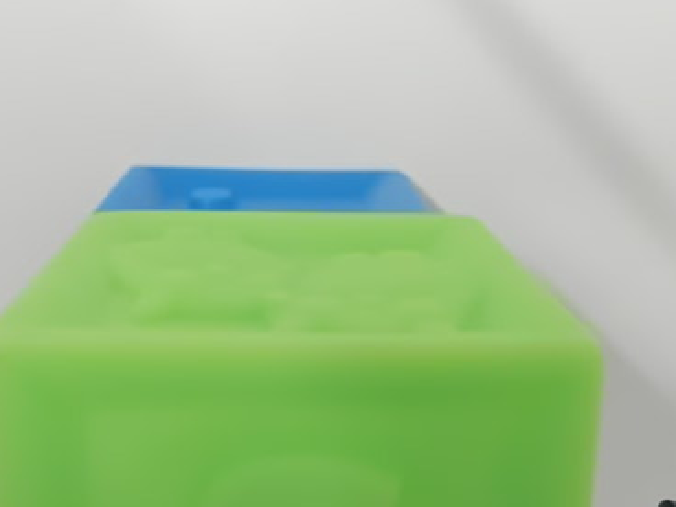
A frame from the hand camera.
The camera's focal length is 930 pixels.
1. Give the depth of point [555, 223] relative to the camera. Answer in centimetres. No need to be exact. Spell it out.
eighteen centimetres
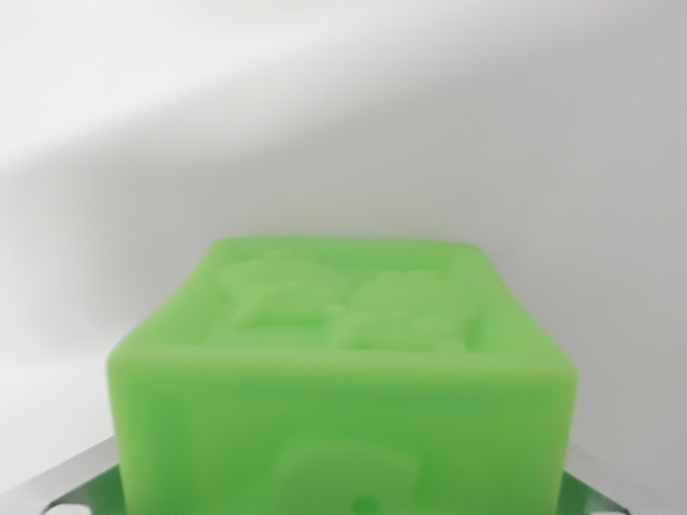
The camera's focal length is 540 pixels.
2. Give the depth of point [503, 41] relative to the camera. Answer in centimetres. No need to be exact. Spell it out.
ten centimetres
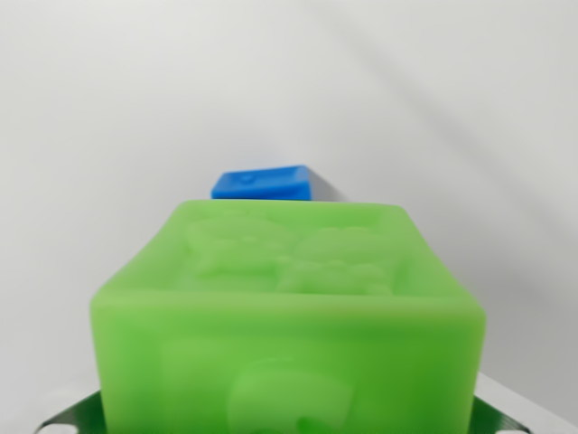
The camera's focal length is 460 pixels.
3. Give the depth of point [24, 267] relative to the camera. Answer in centimetres. No need to be exact. Spell it out.
thirty-one centimetres
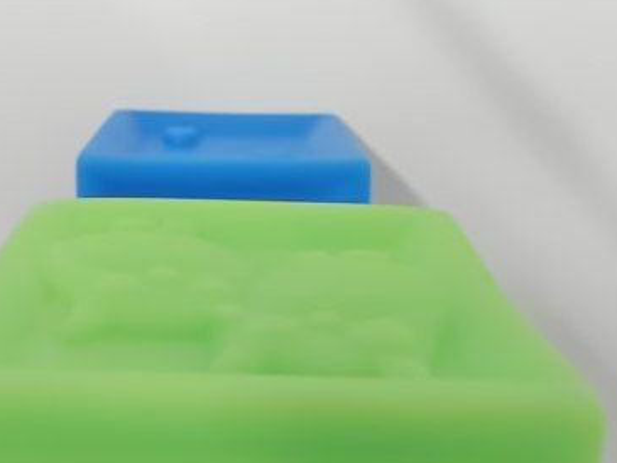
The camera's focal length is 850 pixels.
4. Give the depth of point [372, 171] relative to the camera. Answer in centimetres. No need to be exact. Spell it out.
twenty-one centimetres
